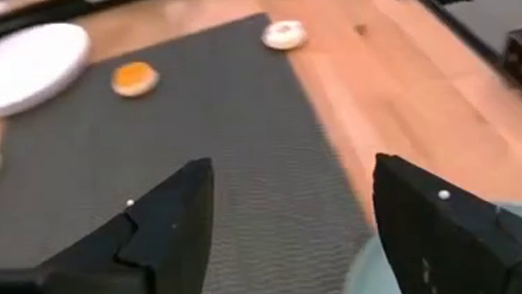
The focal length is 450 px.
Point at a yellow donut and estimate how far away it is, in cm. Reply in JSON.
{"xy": [135, 78], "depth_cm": 53.9}
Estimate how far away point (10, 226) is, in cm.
41.9
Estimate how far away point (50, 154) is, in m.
0.49
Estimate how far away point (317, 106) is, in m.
0.46
